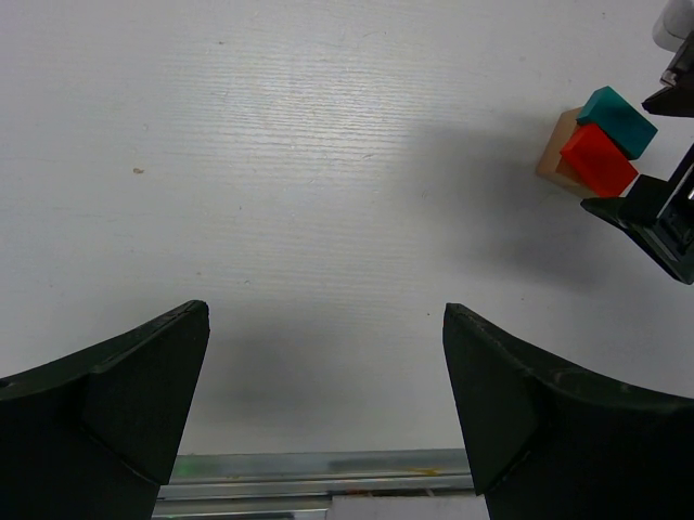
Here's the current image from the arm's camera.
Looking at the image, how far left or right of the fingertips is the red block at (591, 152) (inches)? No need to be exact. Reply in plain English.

My estimate is 7 in to the right.

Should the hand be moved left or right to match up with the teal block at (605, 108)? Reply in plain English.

Right, I think.

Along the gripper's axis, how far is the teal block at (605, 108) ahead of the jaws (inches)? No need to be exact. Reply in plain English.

7 in along the approach axis.

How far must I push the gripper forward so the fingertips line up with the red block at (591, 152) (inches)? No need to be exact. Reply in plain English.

6 in.

